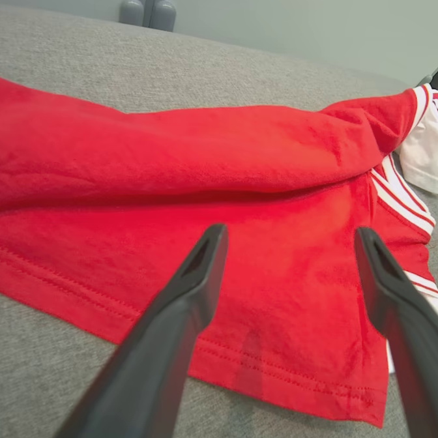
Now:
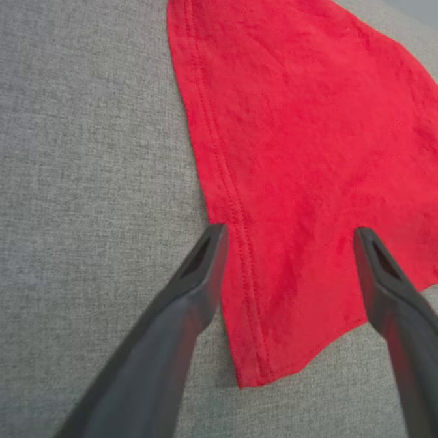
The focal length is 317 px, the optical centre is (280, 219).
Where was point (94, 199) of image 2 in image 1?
out of view
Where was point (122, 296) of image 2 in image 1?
out of view
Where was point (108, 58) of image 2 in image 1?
out of view
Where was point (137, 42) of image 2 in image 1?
out of view
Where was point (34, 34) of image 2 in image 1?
out of view
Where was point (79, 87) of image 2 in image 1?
out of view
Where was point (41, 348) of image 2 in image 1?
out of view
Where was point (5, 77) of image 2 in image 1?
out of view
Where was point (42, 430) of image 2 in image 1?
out of view
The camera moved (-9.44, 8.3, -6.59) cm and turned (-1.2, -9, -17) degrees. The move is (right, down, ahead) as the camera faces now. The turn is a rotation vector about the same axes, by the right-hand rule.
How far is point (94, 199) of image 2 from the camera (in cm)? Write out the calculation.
Same point in image 1: out of view, so can't triangulate
Depth ≈ 14.5 cm
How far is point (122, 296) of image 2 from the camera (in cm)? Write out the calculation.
Same point in image 1: out of view, so can't triangulate
Depth ≈ 14.0 cm
